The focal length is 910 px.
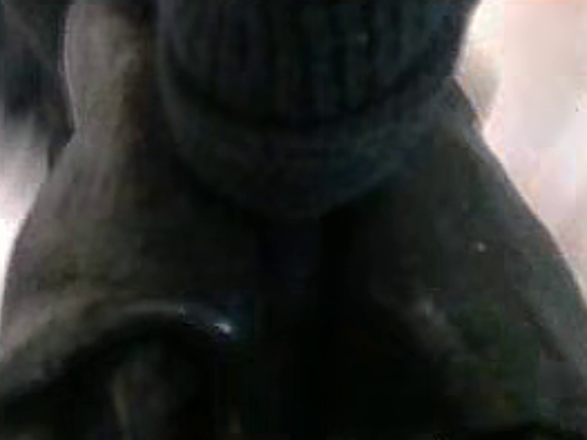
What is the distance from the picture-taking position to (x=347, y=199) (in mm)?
63

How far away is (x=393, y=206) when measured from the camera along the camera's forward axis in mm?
62

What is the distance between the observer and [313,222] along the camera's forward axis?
0.062m

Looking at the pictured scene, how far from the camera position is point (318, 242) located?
0.063 m

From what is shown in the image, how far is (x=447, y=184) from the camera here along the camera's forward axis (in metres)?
0.063

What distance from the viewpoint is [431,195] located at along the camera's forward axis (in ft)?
0.204

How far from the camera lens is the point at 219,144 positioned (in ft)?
0.195

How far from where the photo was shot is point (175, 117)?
0.198 feet
